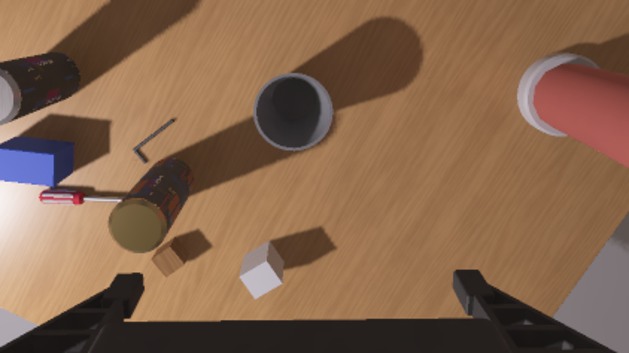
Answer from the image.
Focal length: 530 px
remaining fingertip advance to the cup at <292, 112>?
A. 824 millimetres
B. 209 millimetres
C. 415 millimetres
C
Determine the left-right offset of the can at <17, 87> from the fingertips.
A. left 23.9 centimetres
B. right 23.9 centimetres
A
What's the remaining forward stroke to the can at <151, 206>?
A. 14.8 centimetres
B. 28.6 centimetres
B
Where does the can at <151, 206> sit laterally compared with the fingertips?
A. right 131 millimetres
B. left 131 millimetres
B
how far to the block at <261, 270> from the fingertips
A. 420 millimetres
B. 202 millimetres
A
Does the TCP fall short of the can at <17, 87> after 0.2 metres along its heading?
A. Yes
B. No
A
